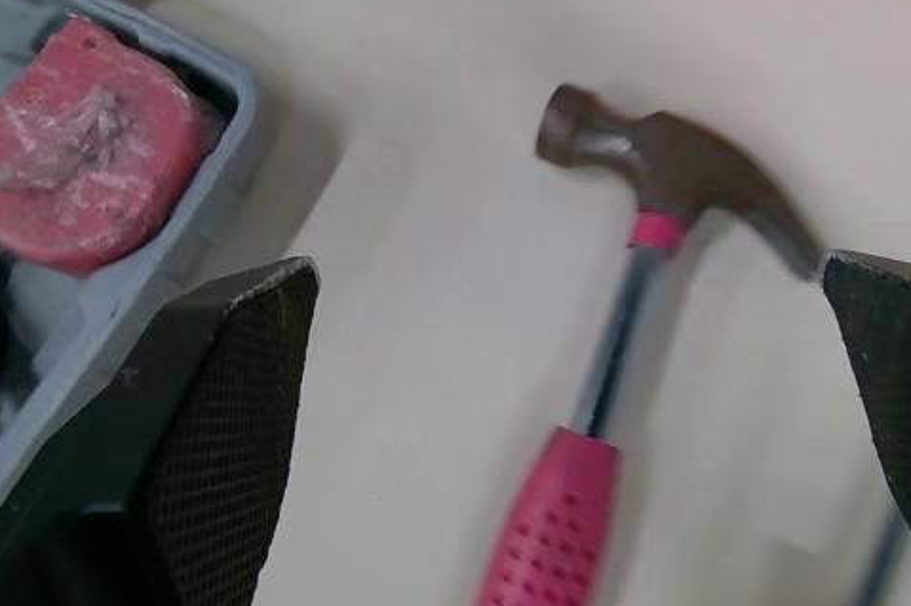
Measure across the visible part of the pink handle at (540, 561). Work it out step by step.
Physical size ≈ 2.0 cm
Edges: (497, 546), (594, 580)
Size in the image = √((594 − 497)² + (580 − 546)²) = 103 px
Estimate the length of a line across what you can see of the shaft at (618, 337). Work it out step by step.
Physical size ≈ 4.3 cm
Edges: (584, 432), (652, 247)
Size in the image = √((652 − 584)² + (432 − 247)²) = 197 px
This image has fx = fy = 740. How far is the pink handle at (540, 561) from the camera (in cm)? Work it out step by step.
Distance = focal length × physical size ÷ size in the image = 740 × 2.0 ÷ 103 = 14.4 cm
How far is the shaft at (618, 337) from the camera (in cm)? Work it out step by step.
Distance = focal length × physical size ÷ size in the image = 740 × 4.3 ÷ 197 = 16.2 cm
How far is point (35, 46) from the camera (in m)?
0.197
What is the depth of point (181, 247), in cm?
16.6
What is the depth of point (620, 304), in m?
0.164
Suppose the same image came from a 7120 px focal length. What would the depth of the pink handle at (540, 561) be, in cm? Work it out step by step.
Distance = focal length × physical size ÷ size in the image = 7120 × 2.0 ÷ 103 = 138.3 cm
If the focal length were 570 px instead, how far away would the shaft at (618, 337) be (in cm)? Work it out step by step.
Distance = focal length × physical size ÷ size in the image = 570 × 4.3 ÷ 197 = 12.4 cm
